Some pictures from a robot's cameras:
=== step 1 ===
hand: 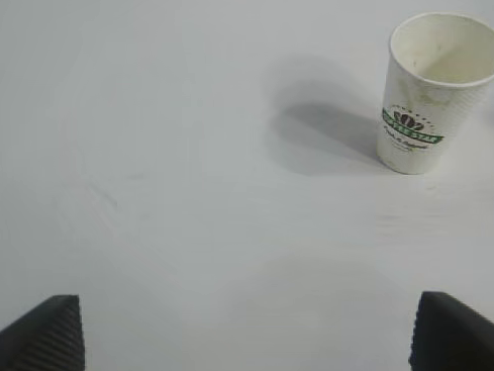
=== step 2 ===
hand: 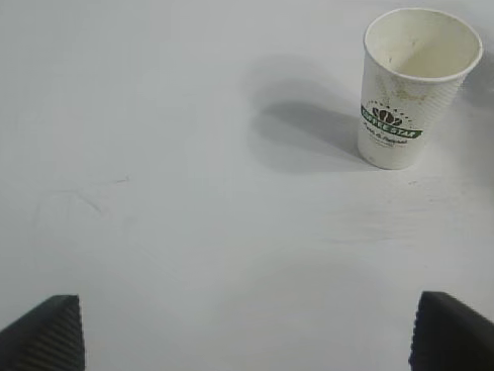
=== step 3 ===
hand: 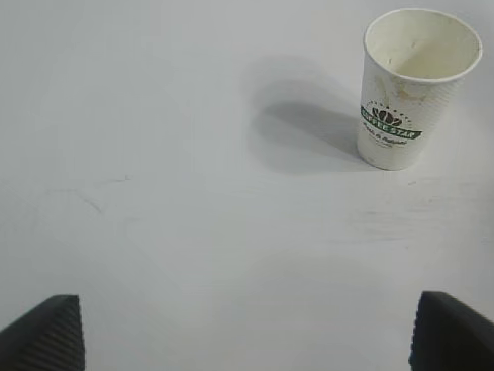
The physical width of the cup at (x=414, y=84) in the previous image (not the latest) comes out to 3.0 in.
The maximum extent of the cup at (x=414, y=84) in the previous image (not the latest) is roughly 4.9 in.
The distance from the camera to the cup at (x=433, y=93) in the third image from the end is 14.6 in.
